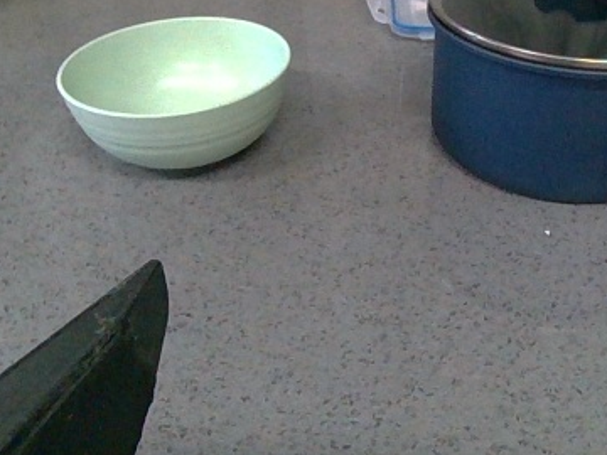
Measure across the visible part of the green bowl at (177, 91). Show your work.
Physical size ≈ 12.1 cm
Edge pixels: (59, 92), (282, 92)
Size in pixels = 282 - 59 = 223 px
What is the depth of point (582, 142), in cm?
33.9
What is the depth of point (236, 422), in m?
0.250
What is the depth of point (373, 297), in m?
0.305
